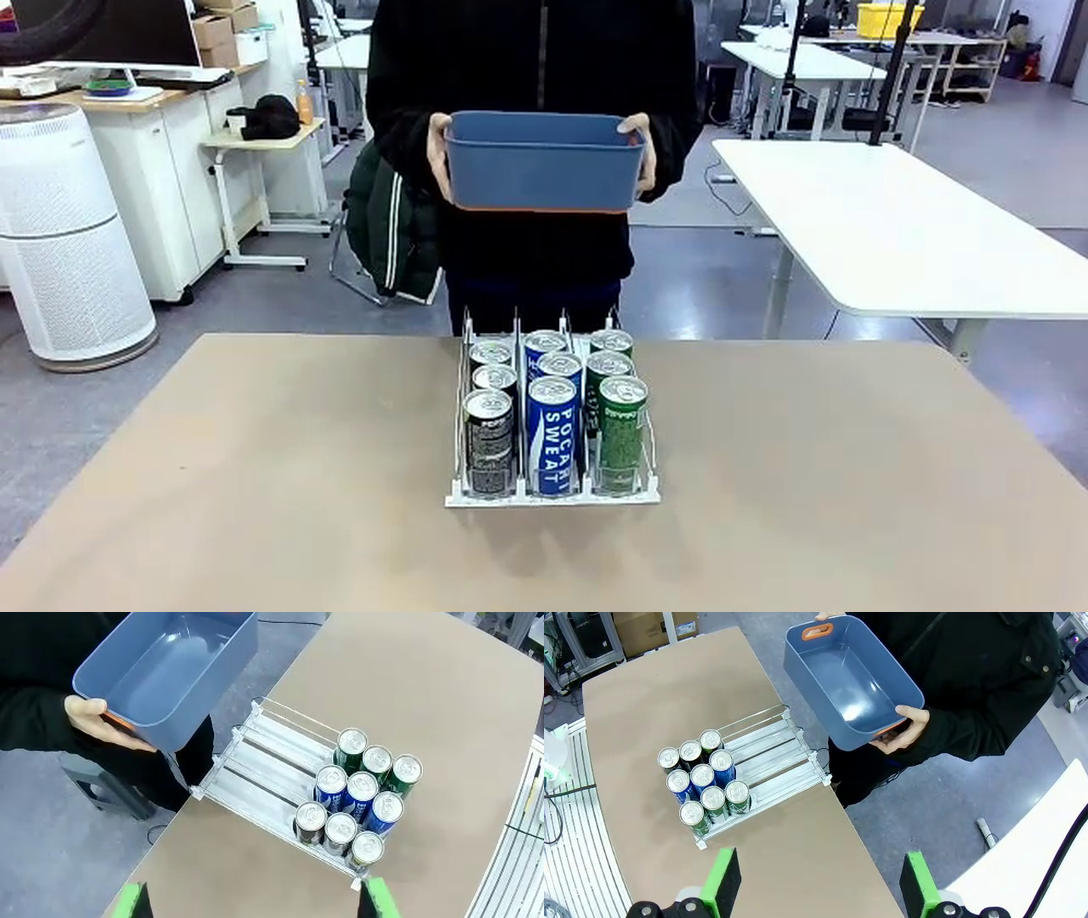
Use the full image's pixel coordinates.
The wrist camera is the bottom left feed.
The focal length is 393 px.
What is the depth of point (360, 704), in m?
0.850
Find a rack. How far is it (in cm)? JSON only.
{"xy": [260, 755], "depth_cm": 82.0}
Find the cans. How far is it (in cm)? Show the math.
Position in the image: (358, 801)
Endpoints: (346, 789), (372, 802)
Size in the image = √((372 − 346)² + (802 − 789)²) = 29 px
True size ≈ 4.7 cm
Distance = focal length × true size / size in the image = 393 × 4.7 / 29 = 63.7 cm
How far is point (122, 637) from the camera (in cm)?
60.3
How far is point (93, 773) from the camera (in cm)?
140.0
